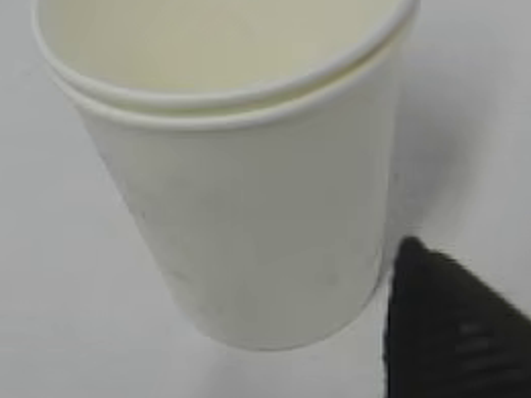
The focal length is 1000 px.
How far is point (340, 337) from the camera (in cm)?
23.4
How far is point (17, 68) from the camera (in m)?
0.333
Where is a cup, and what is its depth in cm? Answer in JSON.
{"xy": [221, 23], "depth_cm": 21.9}
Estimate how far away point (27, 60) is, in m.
0.335
